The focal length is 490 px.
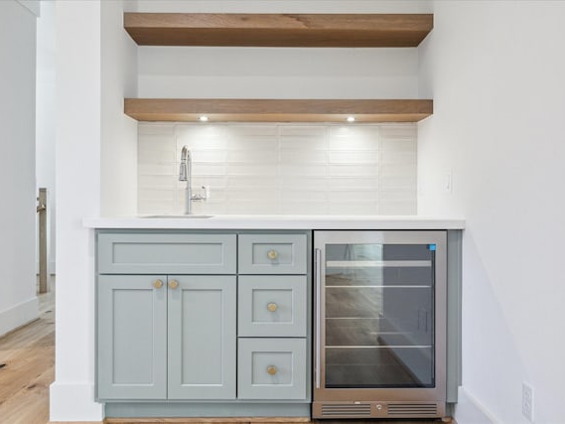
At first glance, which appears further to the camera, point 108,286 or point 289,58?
point 289,58

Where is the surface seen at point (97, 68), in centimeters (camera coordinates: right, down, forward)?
(-80, -63, 212)

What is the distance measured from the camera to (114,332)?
2054 mm

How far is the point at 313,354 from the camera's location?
2.09 meters

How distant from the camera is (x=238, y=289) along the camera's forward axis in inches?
81.3

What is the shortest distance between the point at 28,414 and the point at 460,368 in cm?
191

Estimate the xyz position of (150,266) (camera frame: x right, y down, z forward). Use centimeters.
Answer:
(-56, 23, 205)

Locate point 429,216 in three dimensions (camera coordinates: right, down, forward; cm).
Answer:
(73, 2, 243)

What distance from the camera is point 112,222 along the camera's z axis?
2.03m

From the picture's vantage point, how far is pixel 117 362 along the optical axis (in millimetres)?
2060

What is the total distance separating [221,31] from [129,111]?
24.3 inches

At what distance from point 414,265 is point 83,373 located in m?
1.51

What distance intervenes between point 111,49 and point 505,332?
80.3 inches

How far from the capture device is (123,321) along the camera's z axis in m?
2.05

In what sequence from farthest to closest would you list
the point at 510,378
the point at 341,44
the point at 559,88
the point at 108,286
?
the point at 341,44
the point at 108,286
the point at 510,378
the point at 559,88

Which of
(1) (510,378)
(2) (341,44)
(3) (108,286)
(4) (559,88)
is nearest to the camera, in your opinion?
(4) (559,88)

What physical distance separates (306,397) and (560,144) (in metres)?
1.38

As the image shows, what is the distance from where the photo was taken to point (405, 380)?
2122 mm

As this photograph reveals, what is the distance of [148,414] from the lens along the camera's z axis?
2144 millimetres

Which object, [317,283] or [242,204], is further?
[242,204]

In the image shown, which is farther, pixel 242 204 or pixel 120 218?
pixel 242 204

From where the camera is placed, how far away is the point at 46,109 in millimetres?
6263

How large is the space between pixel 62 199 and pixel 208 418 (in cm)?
115
